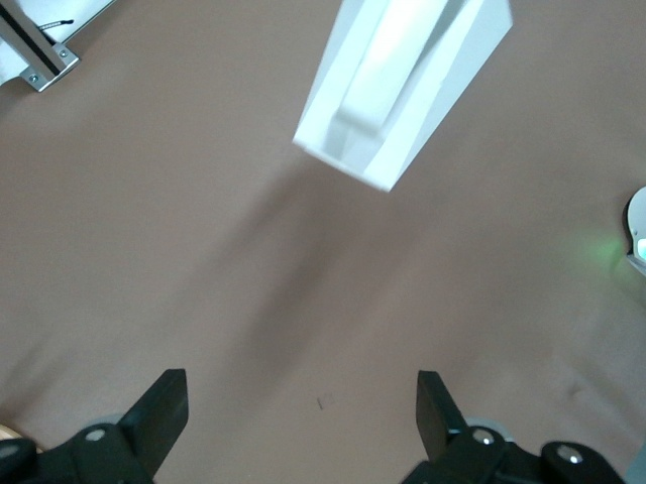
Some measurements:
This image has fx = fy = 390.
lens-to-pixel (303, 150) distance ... 66.1 cm.
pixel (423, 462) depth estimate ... 8.7 cm.
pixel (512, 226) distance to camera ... 71.2 cm.
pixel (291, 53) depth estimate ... 68.0 cm.
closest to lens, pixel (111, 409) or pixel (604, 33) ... Pixel (111, 409).
